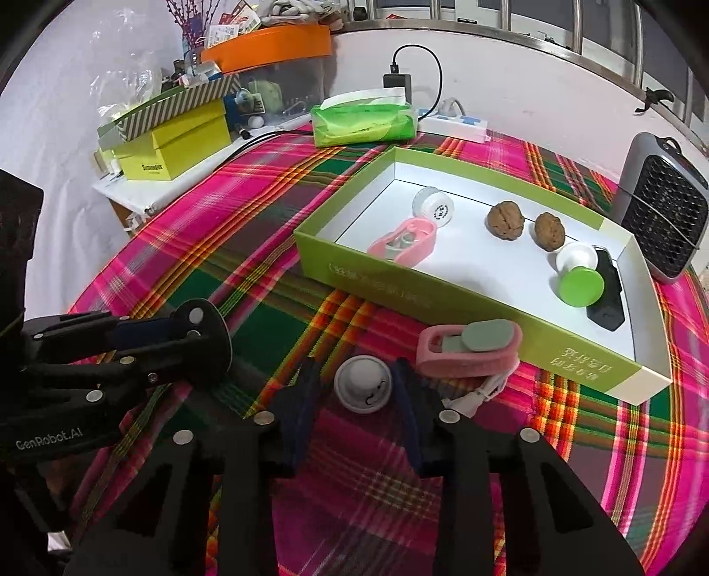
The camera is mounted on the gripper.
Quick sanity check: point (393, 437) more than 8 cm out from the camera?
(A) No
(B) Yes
(B) Yes
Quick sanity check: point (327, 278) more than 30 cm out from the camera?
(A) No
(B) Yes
(A) No
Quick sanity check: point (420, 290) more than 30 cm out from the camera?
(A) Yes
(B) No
(B) No
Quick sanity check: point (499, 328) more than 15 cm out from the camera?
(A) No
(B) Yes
(A) No
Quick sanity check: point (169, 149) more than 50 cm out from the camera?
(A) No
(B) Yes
(A) No
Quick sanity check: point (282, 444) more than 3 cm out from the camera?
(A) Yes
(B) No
(A) Yes
